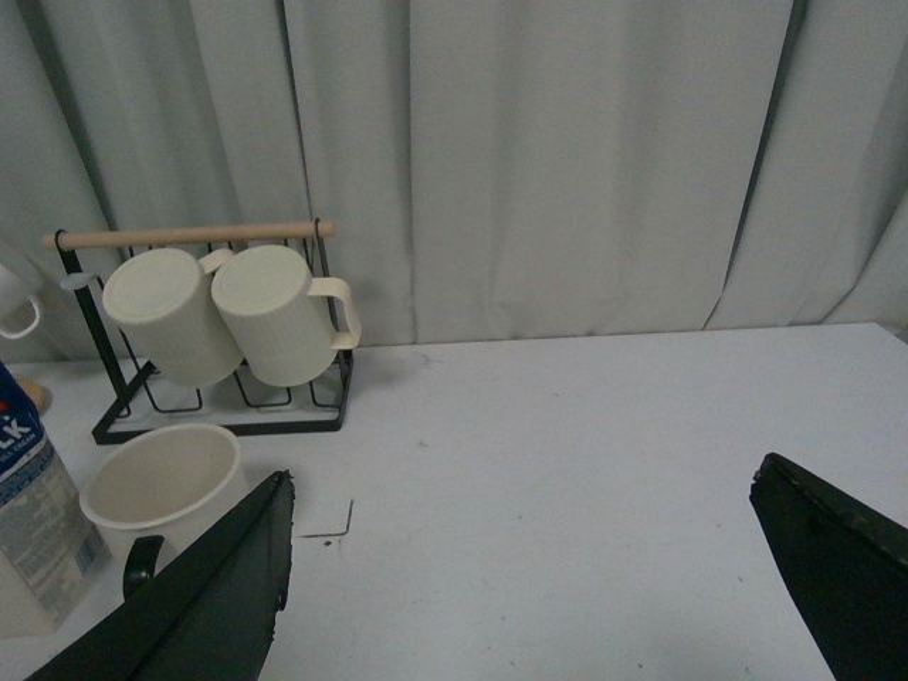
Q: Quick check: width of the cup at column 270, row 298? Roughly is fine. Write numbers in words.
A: ten centimetres
